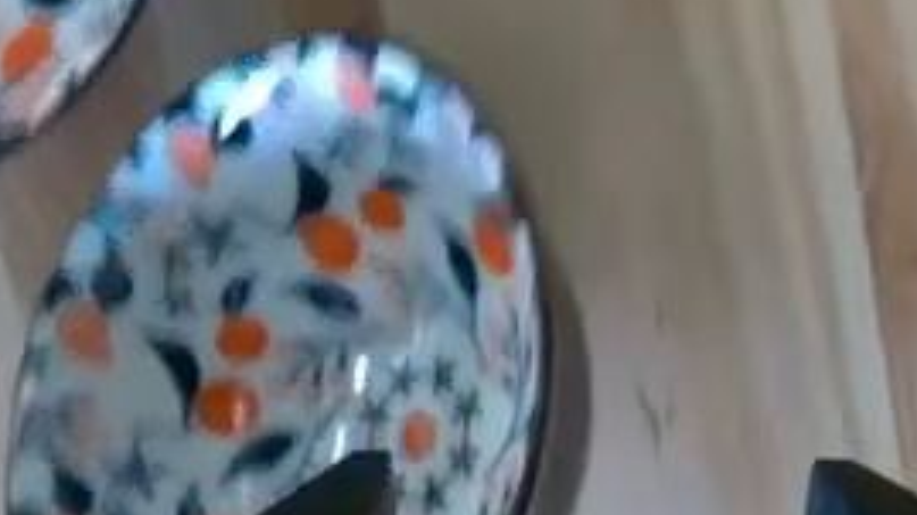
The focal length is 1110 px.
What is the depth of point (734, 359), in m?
0.23
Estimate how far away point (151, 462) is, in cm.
22.2
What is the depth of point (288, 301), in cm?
22.3
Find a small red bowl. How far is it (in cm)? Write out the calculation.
Location: (277, 366)
Edge pixels: (36, 305), (587, 436)
Apparent span = √((587 - 36)² + (436 - 305)²) = 566 px
True span ≈ 11.4 cm
Depth = focal length × true span / apparent span = 1110 × 11.4 / 566 = 22.4 cm
